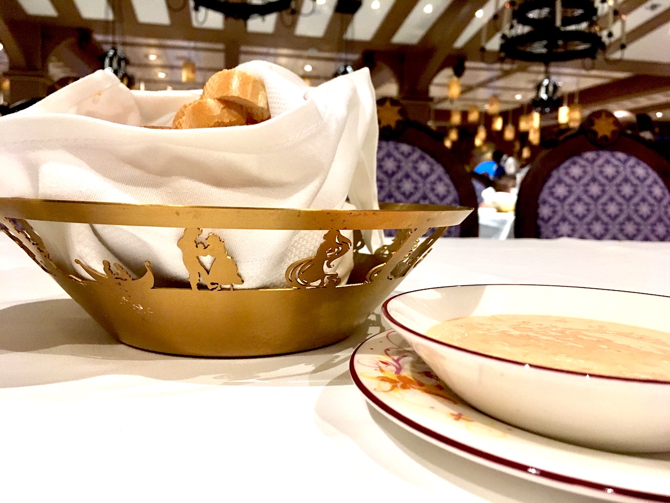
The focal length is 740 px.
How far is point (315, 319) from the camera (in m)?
1.044
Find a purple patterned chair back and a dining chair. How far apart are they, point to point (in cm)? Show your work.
Purple patterned chair back: pixel (413, 178), depth ≈ 225.9 cm
Dining chair: pixel (421, 168), depth ≈ 225.7 cm
Offset across the image ≈ 3.8 cm
Depth offset = 225.9 - 225.7 = 0.2 cm
Distance = √(offset across the image² + depth offset²) = √(3.8² + 0.2²) = 3.8 cm
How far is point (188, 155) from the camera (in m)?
1.010
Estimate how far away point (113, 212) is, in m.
0.976
